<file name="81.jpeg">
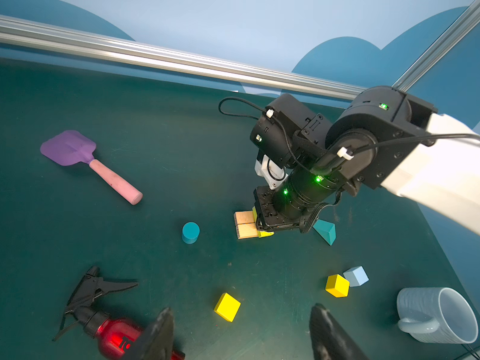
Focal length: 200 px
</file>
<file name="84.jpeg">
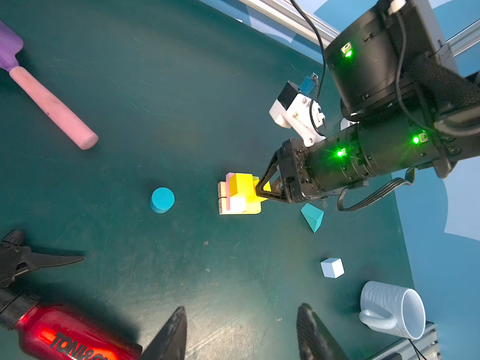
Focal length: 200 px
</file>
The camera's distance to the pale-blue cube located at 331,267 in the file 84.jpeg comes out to forty centimetres.
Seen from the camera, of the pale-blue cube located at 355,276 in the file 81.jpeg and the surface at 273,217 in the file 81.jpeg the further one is the pale-blue cube located at 355,276 in the file 81.jpeg.
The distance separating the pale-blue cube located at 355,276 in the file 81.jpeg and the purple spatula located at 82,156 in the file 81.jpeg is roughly fifty-eight centimetres.
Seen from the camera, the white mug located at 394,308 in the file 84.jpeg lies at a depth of thirty-eight centimetres.
